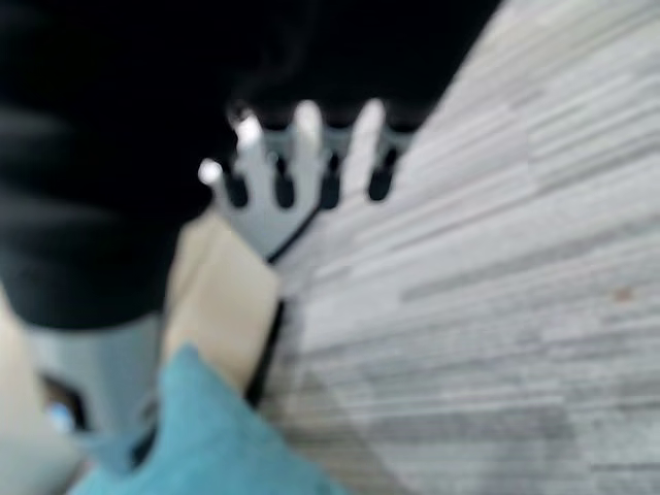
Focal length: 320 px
So how far away from us is the spot at (35, 285) in this picture, in metres? 0.063 meters
Could you estimate how far the spot at (374, 171) is from the camera, in metres? 0.139 meters
What is the distance between the spot at (323, 143) and the spot at (35, 285), measured point to point, in metres? 0.110 meters
Estimate how far from the lens the spot at (95, 299) is. Report lengths in metres. 0.067 meters
distance camera the spot at (241, 178)
Report lengths in metres. 0.158 meters
